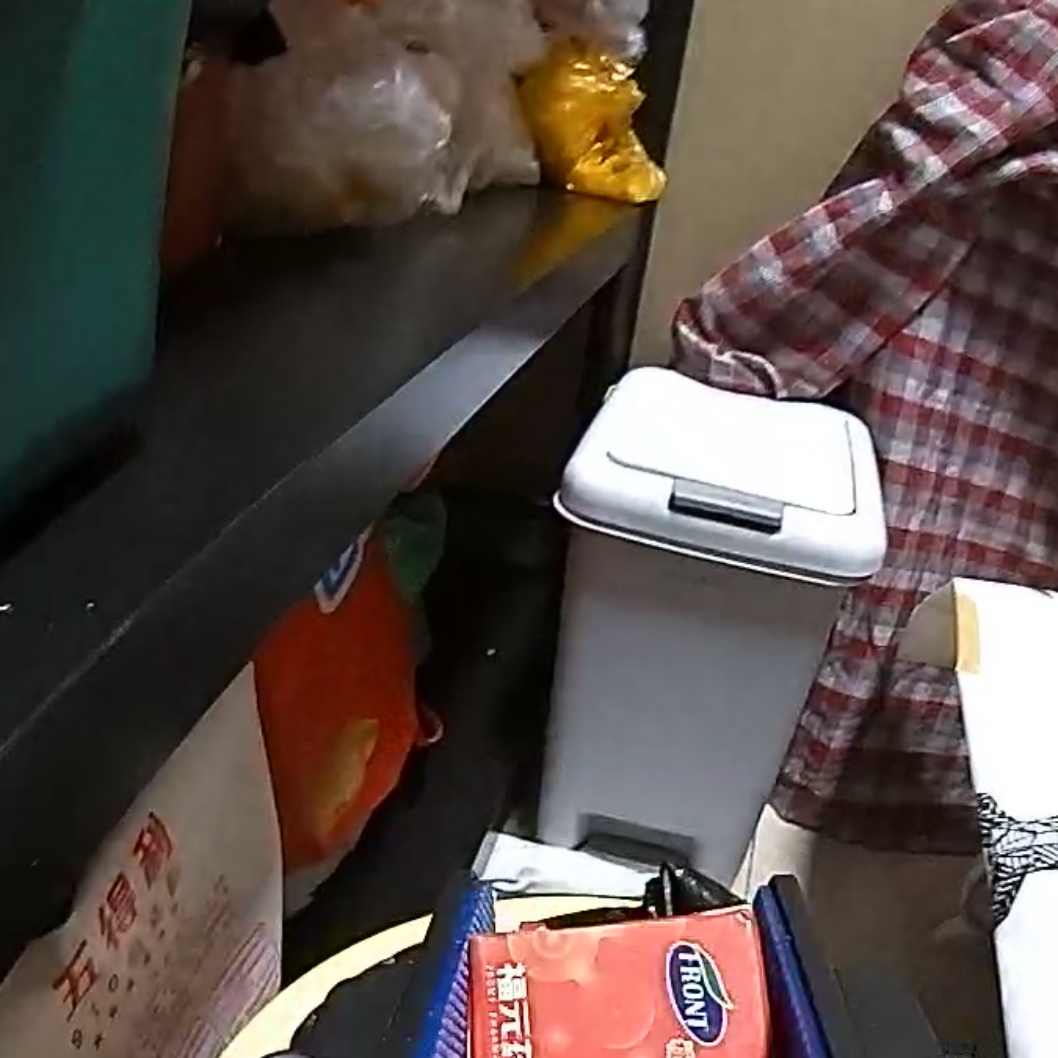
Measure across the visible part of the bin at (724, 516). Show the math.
Physical size: about 16.2 cm
Edges: (564, 595), (821, 653)
Apparent size = sqrt((821 - 564)^2 + (653 - 595)^2) = 263 px
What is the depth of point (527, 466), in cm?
78.1
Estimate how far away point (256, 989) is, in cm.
37.6
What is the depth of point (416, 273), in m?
0.389
